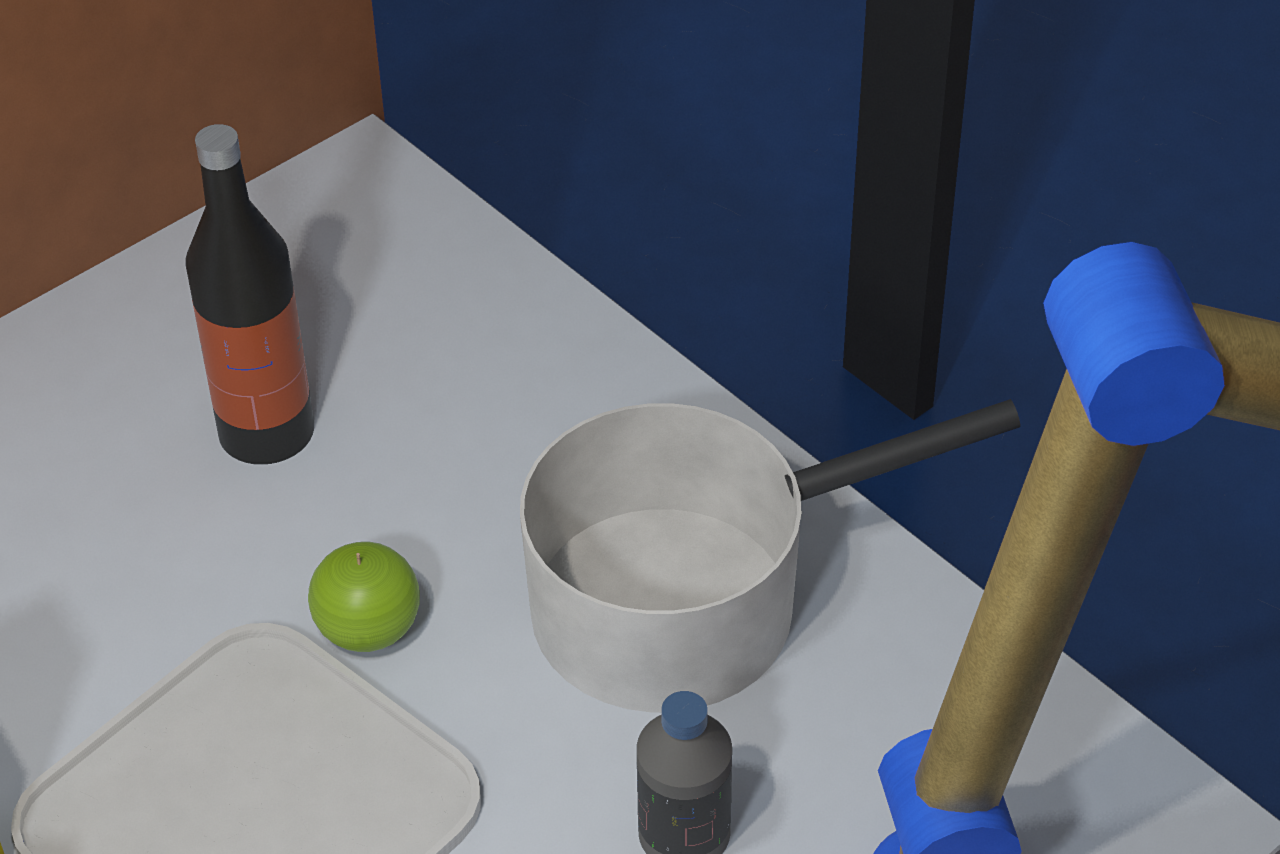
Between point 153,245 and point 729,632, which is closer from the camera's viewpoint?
point 729,632

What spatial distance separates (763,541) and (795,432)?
1.303m

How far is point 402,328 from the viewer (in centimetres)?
212.3

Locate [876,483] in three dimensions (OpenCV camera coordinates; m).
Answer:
(0.291, 0.070, 3.180)

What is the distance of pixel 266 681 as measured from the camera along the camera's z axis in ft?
6.135

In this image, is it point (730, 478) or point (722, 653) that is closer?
point (722, 653)

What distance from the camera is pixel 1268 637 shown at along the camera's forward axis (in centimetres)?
300.8

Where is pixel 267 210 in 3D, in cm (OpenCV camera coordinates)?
(-32.1, -18.6, 222.4)

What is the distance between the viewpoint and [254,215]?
6.157ft

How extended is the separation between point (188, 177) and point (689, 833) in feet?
2.603

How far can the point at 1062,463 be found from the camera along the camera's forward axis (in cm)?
140.2

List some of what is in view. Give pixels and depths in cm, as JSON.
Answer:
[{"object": "tray", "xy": [254, 765], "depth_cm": 181.9}, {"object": "pot", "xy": [682, 545], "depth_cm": 195.3}]

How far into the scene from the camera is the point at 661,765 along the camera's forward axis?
168.9 cm

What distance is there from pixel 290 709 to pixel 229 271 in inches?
12.62

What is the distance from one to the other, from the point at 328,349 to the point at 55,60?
0.314 metres

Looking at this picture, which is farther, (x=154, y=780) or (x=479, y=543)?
(x=479, y=543)

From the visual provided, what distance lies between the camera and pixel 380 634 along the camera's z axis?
1.852 metres

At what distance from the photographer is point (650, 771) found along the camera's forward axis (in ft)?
5.558
